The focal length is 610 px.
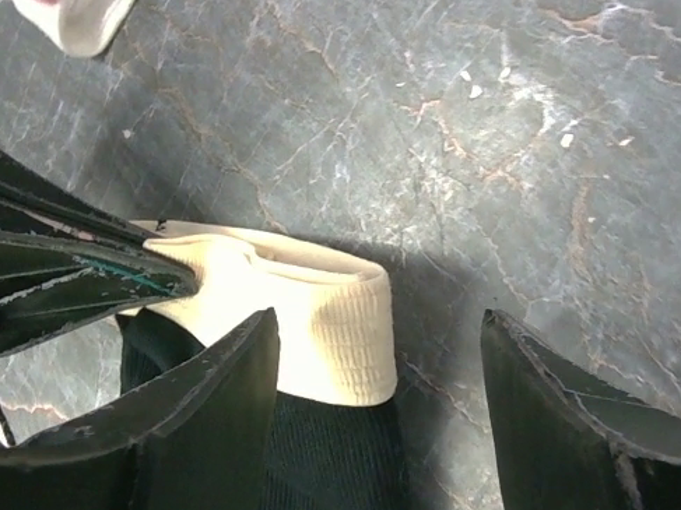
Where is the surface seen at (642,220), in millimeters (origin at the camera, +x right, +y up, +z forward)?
(82, 9, 158)

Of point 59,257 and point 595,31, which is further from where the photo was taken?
point 59,257

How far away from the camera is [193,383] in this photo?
0.321 ft

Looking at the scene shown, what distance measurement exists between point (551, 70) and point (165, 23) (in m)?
0.15

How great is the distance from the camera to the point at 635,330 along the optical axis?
161 mm

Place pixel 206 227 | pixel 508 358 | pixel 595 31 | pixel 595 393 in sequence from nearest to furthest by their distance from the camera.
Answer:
pixel 595 393 < pixel 508 358 < pixel 595 31 < pixel 206 227

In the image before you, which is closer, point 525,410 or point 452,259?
point 525,410

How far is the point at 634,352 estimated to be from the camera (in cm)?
16.1

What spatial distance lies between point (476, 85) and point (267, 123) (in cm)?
7.9

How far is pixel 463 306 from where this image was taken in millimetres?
187

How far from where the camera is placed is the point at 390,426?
0.648ft

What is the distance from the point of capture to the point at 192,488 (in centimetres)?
8.3

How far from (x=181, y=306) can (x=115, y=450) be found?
17.2 cm

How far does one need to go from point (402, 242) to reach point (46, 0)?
171 millimetres

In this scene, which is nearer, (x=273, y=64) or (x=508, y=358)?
(x=508, y=358)

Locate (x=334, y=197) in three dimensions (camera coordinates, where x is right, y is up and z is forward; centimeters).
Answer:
(-0.1, 2.0, 20.8)

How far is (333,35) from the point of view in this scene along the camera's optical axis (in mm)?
204

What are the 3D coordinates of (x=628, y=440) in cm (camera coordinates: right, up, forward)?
(3.4, -2.2, 6.8)

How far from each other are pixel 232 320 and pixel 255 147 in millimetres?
64

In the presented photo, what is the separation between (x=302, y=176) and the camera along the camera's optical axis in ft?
0.70

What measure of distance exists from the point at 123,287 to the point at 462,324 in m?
0.12

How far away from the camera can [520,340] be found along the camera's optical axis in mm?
116

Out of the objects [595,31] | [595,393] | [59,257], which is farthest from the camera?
[59,257]
